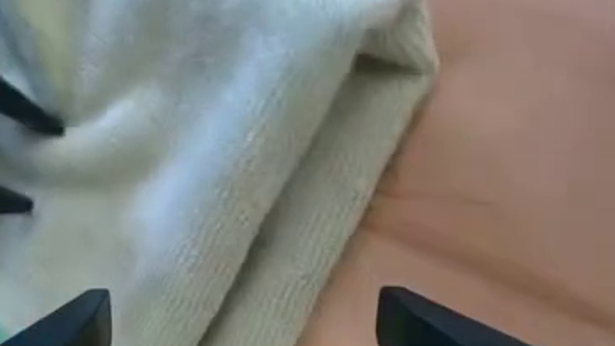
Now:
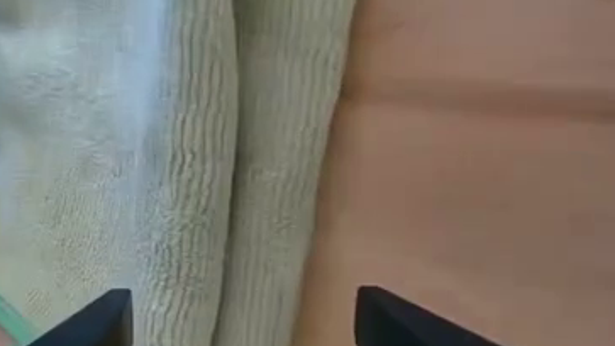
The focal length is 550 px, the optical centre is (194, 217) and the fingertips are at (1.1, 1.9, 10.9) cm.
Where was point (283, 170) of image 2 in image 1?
[300, 268]
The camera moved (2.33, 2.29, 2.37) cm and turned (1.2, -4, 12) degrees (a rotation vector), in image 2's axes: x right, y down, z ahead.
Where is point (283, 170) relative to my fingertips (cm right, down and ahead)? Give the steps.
Match in image 1: (300, 268)
Lens distortion: small
Corrected for the turn = (300, 268) rotated by (-1.2, 4, -12) degrees = (350, 253)
Shift in y = 253 - 170 = 83 px
Pixels from centre = 253 - 217 = 36 px
Depth = (focal length · move down - pixels from centre · move ahead) / shift = (550 · 2.29 - 36 · 2.37) / 83 = (1259.5 - 85.32) / 83 = 1174.18 / 83 = 14.1 cm
Right of the camera = (x - centre x) · depth / focal length = (283 - 194) · 14.1 / 550 = 2.3 cm
Down from the camera = (y - centre y) · depth / focal length = (170 - 217) · 14.1 / 550 = -1.2 cm
Offset = (right, down, depth) - fingertips = (2.3, -1.2, 14.1) - (1.1, 1.9, 10.9) = (1.2, -3.1, 3.2) cm
Would closing now pinch that exact spot? no
